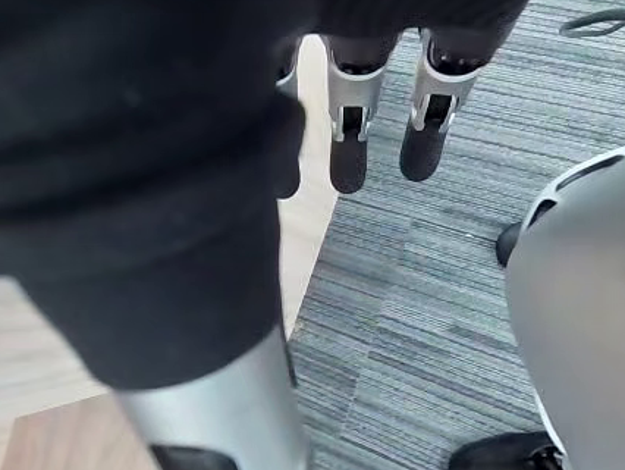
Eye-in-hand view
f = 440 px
lens-to-spot at column 90, row 394 distance (centimeters)	23.9
the spot at column 257, row 454 vs the spot at column 344, row 169 closest	spot at column 257, row 454
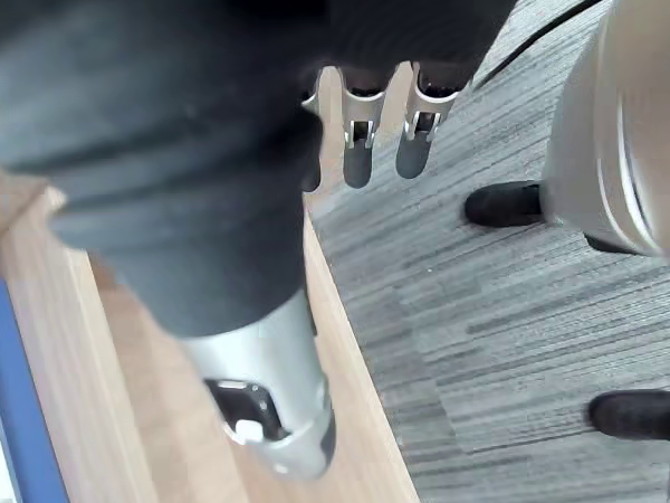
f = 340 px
lens-to-spot at column 385, row 343 distance (centimeters)	66.0
the spot at column 606, row 154 vs the spot at column 295, row 339 closest	spot at column 295, row 339
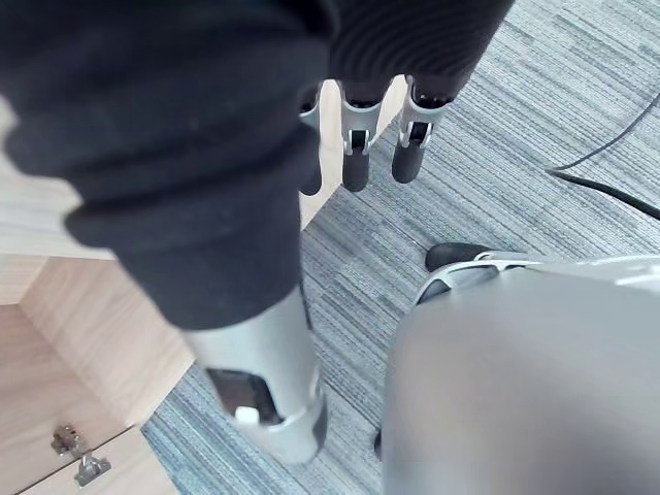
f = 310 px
lens-to-spot at column 410, row 384 distance (centimeters)	15.1
the spot at column 488, row 461 vs the spot at column 62, row 143 closest	spot at column 62, row 143
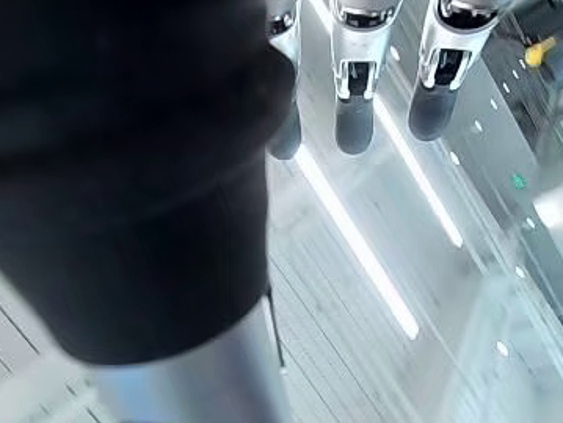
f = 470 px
lens-to-spot at column 184, row 367 distance (centimeters)	6.7
